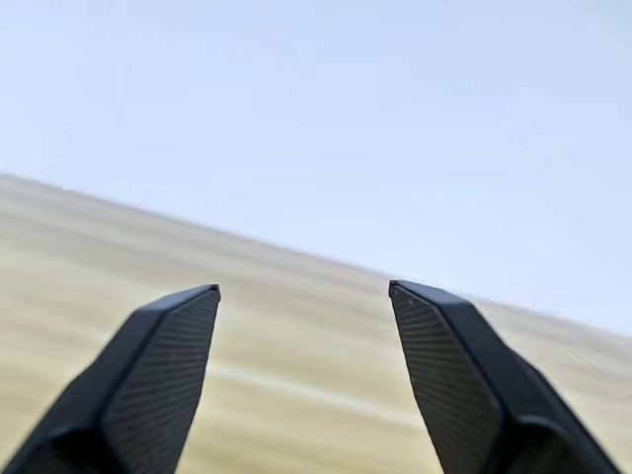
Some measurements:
Camera-to-spot at pixel column 146, row 386 range? (in m) No need to be exact. It's roughly 0.06 meters from the lens.
Is the separation between the spot at pixel column 331, row 289 and the camera under 1 meter? yes
What's the z-distance of the spot at pixel column 614, row 73 from the camera? (in m) No need to be exact. 0.44 meters or so.
Camera distance of the spot at pixel column 134, row 420? (in m) No need to be exact. It's about 0.06 meters away.
